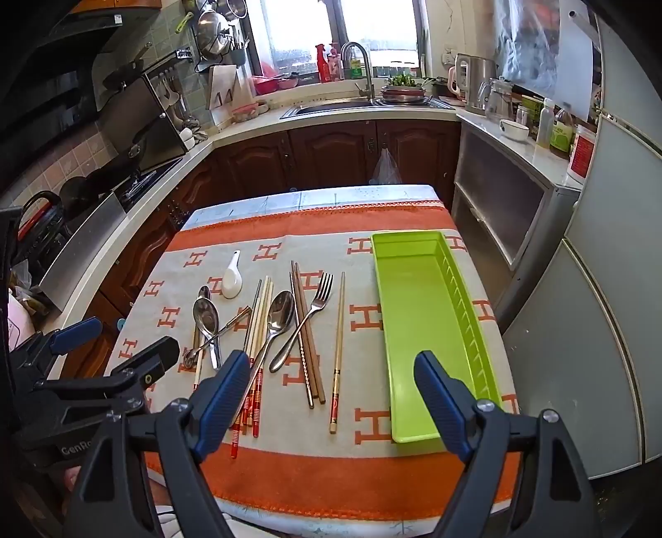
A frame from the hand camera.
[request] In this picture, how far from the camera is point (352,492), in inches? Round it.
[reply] Around 8 in.
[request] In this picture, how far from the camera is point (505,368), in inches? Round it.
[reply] Around 10 in.
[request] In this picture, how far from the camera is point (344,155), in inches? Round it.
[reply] Around 39 in.
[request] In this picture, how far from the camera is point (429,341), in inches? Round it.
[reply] Around 12 in.
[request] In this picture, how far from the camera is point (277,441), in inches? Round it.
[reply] Around 10 in.
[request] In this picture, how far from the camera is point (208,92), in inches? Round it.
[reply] Around 33 in.
